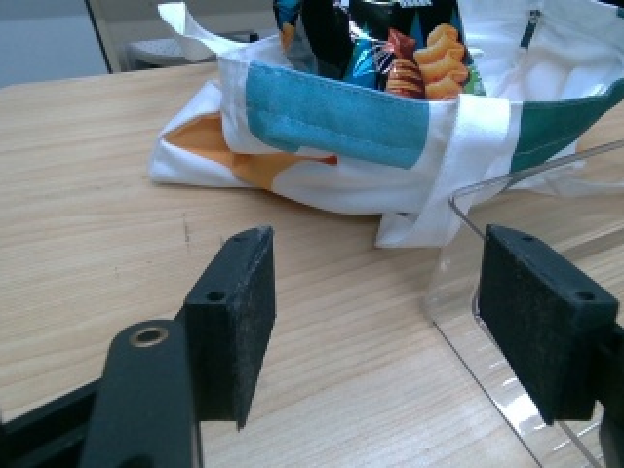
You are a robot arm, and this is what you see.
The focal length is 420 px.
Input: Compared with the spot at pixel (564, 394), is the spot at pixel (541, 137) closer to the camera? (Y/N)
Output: N
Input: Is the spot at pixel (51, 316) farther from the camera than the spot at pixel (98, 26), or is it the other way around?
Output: It's the spot at pixel (98, 26).
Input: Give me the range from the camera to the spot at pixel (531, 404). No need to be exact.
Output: Close to 198 mm.
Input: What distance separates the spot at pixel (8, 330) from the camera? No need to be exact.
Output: 231 mm or so.
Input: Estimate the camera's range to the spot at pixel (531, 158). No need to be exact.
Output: Looks like 212 mm.
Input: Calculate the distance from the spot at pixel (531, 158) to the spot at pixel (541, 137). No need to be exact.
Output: I get 13 mm.
